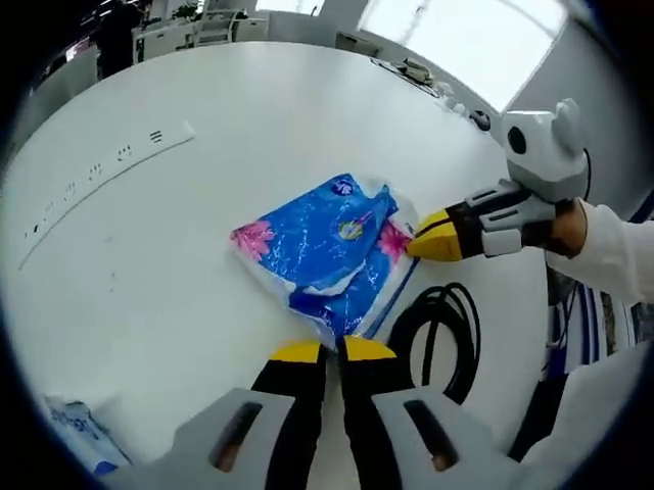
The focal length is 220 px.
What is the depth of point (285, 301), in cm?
12.6
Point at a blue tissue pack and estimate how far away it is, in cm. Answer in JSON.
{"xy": [325, 252], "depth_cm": 14.1}
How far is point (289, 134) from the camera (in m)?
0.215
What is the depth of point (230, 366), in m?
0.097
